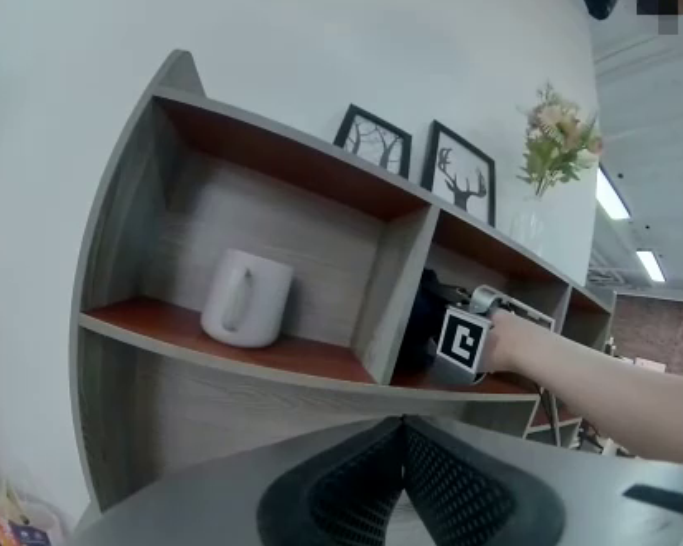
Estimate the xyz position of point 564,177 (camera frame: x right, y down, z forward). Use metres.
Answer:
(0.416, -0.197, 0.345)

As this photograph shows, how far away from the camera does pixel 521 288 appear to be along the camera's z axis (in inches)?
16.44

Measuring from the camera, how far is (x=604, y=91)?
913 millimetres

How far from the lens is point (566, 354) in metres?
0.168

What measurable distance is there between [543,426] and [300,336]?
468mm

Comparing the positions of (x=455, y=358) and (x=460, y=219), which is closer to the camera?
(x=455, y=358)

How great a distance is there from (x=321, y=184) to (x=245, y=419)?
1.151 ft

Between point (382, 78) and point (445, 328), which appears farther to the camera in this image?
point (382, 78)

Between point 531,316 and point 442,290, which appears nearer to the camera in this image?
point 531,316

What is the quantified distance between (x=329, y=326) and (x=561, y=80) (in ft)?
3.305

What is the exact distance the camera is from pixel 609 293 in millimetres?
382

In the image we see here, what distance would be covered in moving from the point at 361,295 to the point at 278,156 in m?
0.218

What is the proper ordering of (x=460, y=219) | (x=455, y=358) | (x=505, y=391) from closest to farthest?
(x=455, y=358)
(x=460, y=219)
(x=505, y=391)

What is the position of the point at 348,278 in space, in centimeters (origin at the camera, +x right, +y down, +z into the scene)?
(0.9, 0.8, 37.1)

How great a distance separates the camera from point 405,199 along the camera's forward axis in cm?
26.9

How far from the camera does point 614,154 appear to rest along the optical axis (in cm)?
125.3

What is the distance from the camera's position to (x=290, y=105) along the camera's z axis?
346 mm

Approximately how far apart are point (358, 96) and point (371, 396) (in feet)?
1.616

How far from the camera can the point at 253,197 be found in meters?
0.338

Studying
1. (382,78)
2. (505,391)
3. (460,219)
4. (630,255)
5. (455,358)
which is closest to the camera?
(455,358)

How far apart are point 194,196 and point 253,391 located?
281 mm

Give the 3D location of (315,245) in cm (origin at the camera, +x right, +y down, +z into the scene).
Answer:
(-3.8, -3.8, 35.8)

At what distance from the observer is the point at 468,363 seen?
20.5 centimetres
